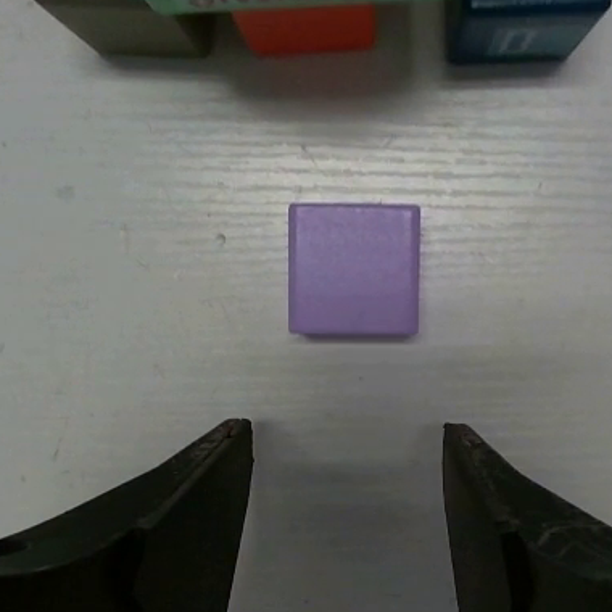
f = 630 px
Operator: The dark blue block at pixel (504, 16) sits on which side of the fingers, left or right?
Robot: right
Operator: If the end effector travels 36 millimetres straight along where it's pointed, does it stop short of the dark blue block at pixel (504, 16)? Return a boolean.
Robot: true
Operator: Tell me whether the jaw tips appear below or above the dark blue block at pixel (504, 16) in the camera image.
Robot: below
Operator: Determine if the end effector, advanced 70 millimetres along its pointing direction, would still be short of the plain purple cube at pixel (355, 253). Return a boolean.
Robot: false
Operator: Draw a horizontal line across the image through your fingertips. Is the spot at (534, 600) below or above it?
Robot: below
